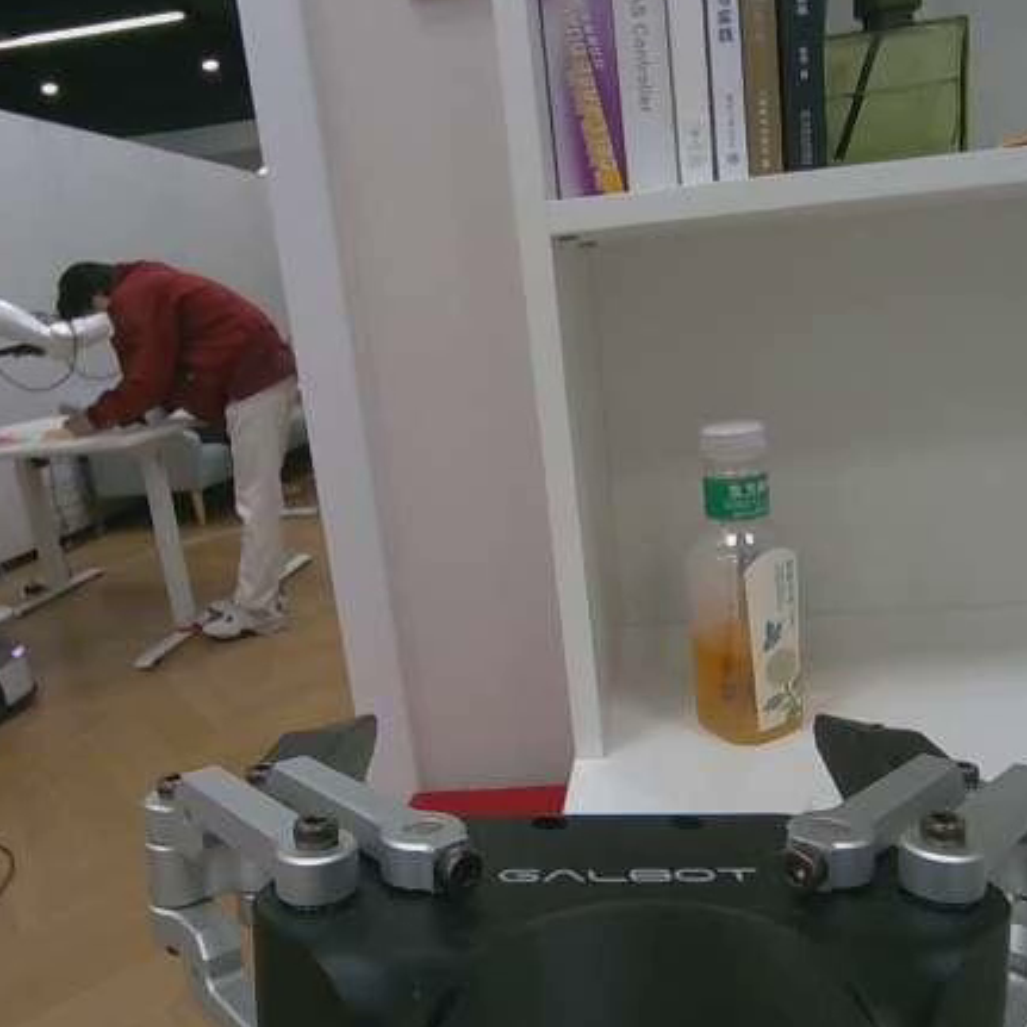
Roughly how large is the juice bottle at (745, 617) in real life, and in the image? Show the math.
Real size ≈ 20.5 cm
Endpoints: (734, 422), (753, 743)
Apparent size = √((753 - 734)² + (743 - 422)²) = 322 px
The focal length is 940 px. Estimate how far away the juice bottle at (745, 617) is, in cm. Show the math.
Distance = focal length × real size / apparent size = 940 × 20.5 / 322 = 59.8 cm
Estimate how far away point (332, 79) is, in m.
0.757
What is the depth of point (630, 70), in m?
0.552
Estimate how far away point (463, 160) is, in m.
0.759
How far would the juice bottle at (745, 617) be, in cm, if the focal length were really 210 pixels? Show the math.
Distance = focal length × real size / apparent size = 210 × 20.5 / 322 = 13.4 cm
